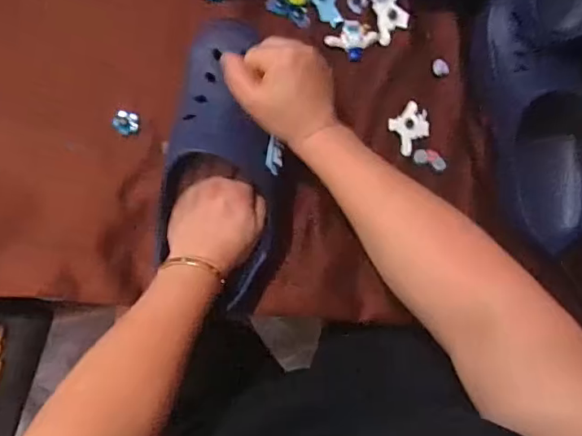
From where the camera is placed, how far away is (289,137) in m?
0.45

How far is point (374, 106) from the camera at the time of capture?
0.56m

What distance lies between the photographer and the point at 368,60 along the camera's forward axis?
571 millimetres

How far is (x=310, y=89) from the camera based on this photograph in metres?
0.44

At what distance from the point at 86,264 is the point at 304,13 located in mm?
348

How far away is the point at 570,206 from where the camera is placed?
518 millimetres

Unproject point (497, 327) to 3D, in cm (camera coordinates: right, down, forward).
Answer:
(13.7, 7.2, 33.2)

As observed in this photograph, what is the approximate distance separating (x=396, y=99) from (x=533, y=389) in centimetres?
35.1

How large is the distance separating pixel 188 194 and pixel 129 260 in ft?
0.33

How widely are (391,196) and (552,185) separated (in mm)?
217

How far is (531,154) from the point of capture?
0.51m

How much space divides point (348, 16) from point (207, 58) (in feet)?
0.57

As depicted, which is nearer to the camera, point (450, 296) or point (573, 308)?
point (450, 296)

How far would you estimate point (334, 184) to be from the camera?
1.429 feet

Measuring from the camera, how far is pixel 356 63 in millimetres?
571

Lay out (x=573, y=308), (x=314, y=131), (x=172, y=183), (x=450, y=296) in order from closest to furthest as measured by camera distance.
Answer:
(x=450, y=296) < (x=314, y=131) < (x=172, y=183) < (x=573, y=308)

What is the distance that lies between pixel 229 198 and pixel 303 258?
106 mm

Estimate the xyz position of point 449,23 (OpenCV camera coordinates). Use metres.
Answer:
(0.178, -0.219, 0.566)

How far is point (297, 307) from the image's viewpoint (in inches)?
21.14

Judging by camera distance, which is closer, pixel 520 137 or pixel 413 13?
pixel 520 137

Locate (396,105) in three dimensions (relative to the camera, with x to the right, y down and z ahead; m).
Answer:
(0.117, -0.124, 0.561)

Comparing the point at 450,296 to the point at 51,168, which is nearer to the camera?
the point at 450,296

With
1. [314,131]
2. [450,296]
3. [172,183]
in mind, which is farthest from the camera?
[172,183]
